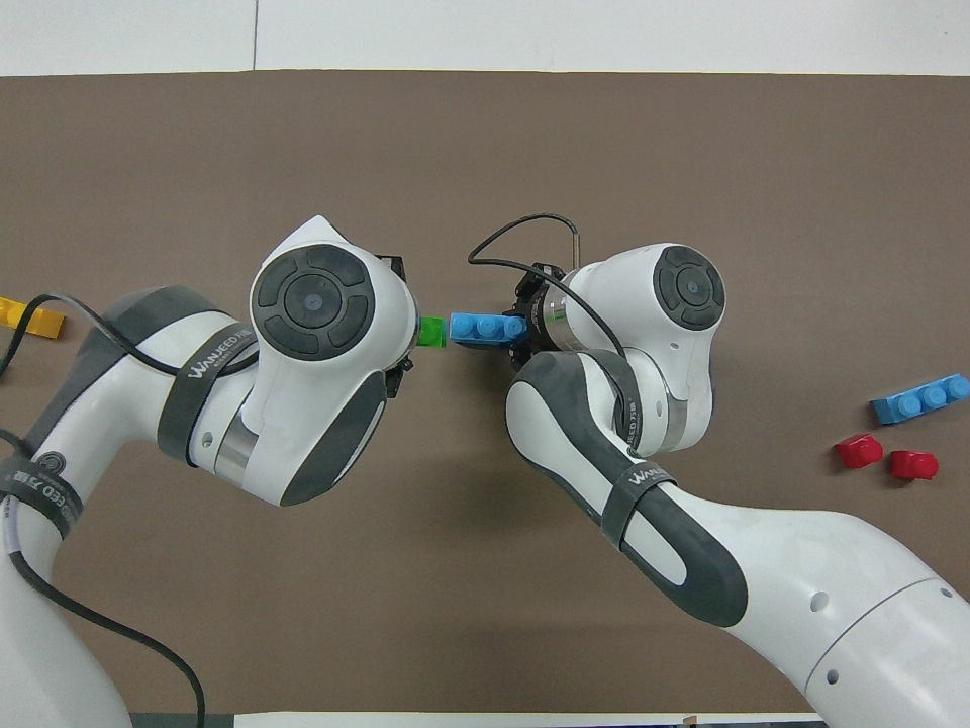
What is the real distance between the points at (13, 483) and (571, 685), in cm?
63.0
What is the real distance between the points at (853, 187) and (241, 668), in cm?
95.1
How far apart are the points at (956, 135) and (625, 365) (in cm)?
64.3
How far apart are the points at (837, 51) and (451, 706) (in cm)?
95.5
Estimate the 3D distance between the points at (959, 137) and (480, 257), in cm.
63.3
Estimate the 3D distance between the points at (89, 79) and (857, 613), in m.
1.057
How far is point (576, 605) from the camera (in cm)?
82.4
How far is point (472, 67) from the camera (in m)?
0.896
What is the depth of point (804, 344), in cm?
85.8
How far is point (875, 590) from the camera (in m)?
0.390
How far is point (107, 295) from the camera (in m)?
0.874
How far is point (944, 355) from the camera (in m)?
0.852
